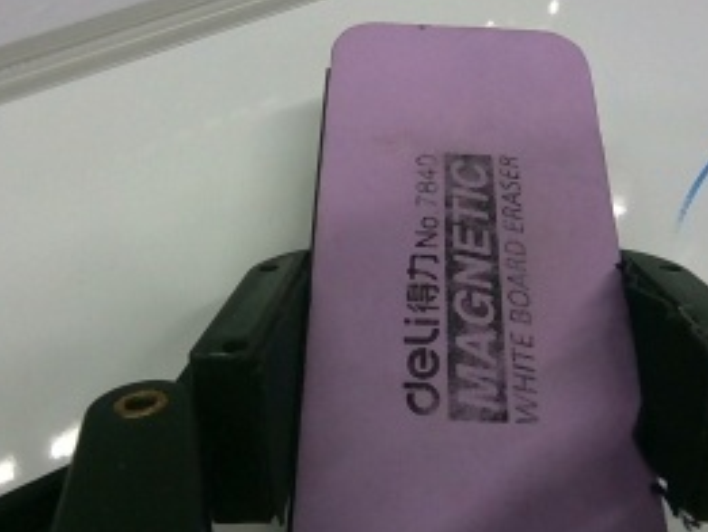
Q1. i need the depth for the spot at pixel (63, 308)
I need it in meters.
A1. I'd say 0.13 m.

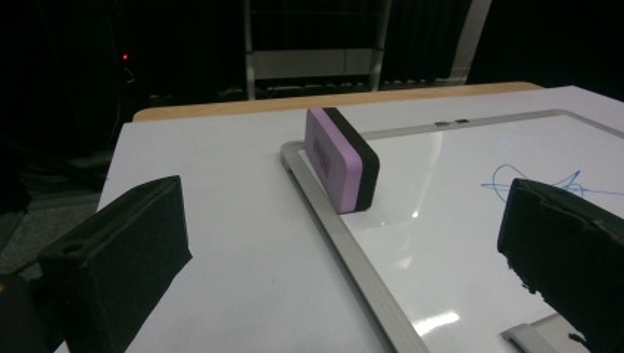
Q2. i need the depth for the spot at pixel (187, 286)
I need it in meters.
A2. I'd say 0.21 m.

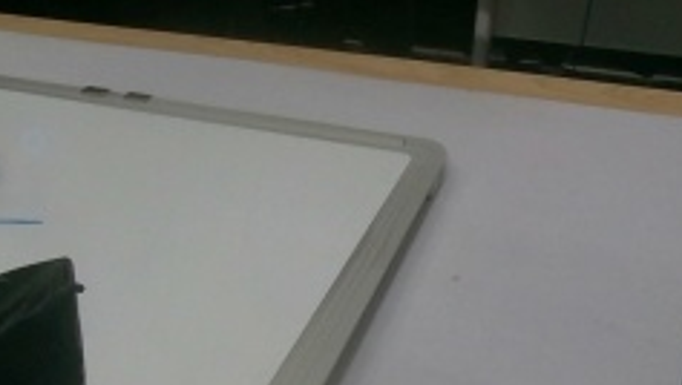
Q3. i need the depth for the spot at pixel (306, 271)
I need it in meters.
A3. I'd say 0.25 m.

